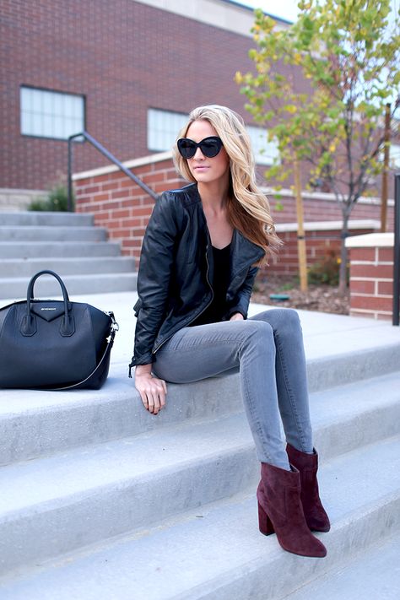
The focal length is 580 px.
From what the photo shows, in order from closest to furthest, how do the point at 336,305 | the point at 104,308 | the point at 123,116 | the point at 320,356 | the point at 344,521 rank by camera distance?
the point at 344,521 → the point at 320,356 → the point at 104,308 → the point at 336,305 → the point at 123,116

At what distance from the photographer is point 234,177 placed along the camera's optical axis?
7.39ft

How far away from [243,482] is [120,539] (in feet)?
1.80

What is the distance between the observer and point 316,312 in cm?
472

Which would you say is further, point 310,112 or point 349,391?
point 310,112

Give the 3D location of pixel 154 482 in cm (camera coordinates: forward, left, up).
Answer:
(190, 15, -60)

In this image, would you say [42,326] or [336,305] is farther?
[336,305]

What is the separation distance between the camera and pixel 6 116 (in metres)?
11.2

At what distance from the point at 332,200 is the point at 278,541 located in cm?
776

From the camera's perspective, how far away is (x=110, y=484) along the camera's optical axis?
1.82 m

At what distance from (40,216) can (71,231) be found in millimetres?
415

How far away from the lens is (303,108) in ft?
19.2

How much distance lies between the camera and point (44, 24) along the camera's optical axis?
11.5 m

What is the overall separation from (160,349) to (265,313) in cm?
41

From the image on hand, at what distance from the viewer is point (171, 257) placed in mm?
2170

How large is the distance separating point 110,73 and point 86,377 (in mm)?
11795

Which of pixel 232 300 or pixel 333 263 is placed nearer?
pixel 232 300

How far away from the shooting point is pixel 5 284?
15.4 feet

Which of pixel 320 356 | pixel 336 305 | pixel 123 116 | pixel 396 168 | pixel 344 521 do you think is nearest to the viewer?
pixel 344 521

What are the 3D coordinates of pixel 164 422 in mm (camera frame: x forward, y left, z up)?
(2287, 141, -480)

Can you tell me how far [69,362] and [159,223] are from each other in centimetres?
61

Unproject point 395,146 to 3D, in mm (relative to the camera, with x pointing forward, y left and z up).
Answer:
(6770, -2270, 1785)

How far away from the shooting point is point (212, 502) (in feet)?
6.83
